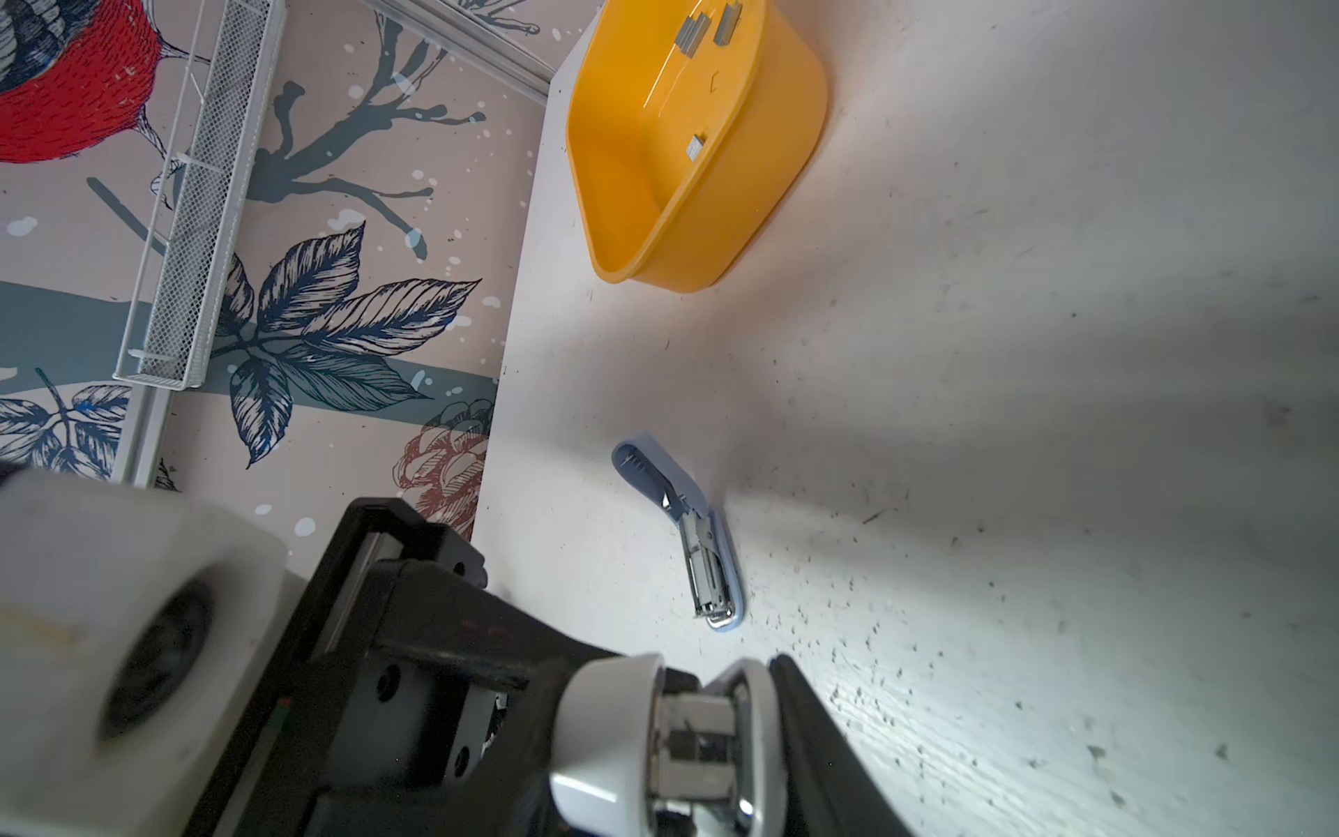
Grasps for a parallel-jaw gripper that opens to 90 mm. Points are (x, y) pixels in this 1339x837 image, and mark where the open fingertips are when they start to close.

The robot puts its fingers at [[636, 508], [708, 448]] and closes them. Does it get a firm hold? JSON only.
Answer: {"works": true}

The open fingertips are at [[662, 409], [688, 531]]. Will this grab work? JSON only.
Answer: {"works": true}

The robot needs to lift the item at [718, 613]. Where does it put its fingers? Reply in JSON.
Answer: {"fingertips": [[678, 546], [727, 516]]}

